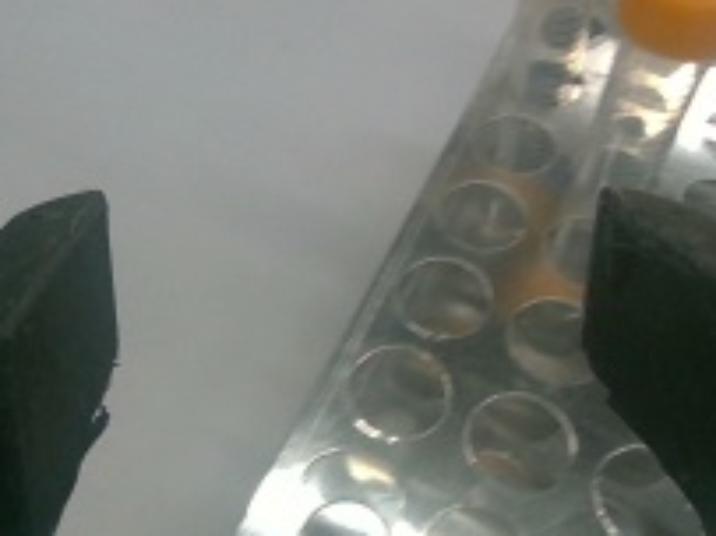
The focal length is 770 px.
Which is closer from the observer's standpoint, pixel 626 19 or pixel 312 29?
pixel 626 19

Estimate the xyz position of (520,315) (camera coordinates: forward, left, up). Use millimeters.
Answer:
(156, -32, -9)

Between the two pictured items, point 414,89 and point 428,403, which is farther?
point 414,89

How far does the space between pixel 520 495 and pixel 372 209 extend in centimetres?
14.2

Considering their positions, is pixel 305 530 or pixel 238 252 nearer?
pixel 305 530

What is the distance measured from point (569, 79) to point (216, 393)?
12.9cm

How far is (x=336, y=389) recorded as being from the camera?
0.145 meters

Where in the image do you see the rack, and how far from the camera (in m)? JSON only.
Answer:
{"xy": [534, 410], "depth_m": 0.144}

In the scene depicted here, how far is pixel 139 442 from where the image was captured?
0.214m

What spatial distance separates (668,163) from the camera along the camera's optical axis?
0.591 ft

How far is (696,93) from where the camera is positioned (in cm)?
19.2

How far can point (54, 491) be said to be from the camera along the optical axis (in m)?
0.079

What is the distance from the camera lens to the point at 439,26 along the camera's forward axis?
318 mm

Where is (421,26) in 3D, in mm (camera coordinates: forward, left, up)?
(318, -26, 100)

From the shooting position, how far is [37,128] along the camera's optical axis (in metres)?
0.280

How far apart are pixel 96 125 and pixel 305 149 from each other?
80 mm

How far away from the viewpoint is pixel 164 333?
234 millimetres

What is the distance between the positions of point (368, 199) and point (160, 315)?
0.081 meters
